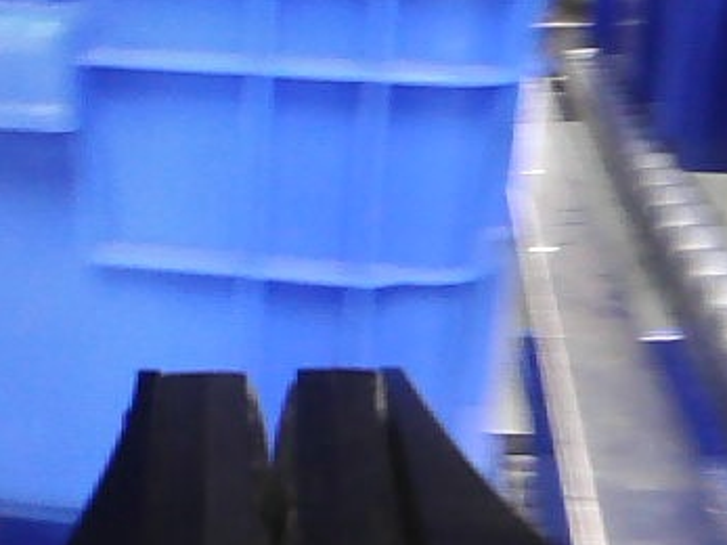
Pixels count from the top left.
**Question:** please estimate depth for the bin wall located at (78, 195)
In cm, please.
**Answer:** 24.5 cm

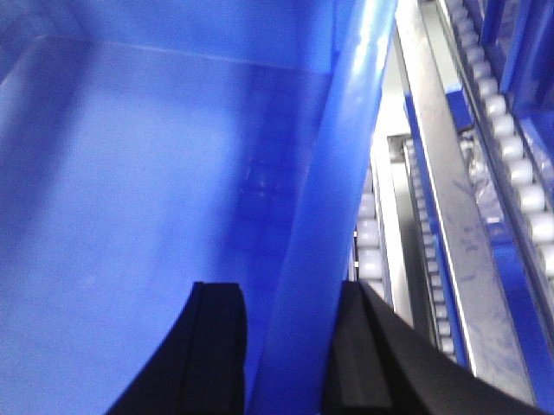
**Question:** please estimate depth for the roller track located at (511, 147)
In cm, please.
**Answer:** 47.0 cm

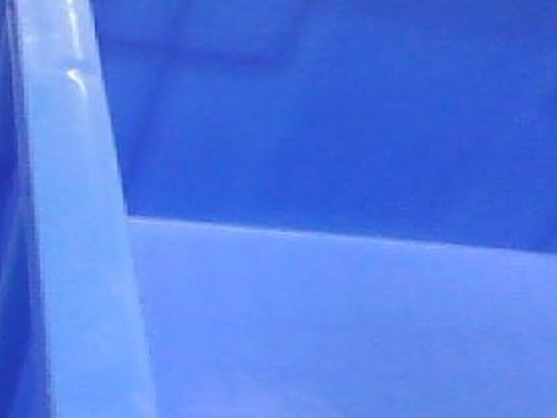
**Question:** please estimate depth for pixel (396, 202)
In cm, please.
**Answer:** 41.3 cm

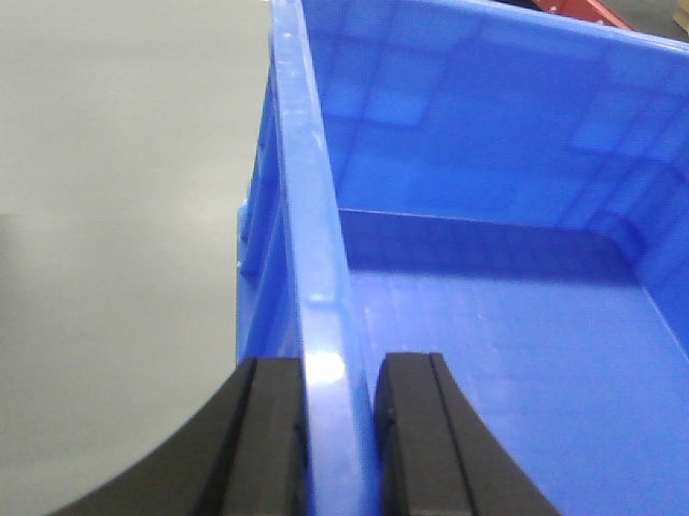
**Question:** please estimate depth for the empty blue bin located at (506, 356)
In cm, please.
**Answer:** 34.2 cm

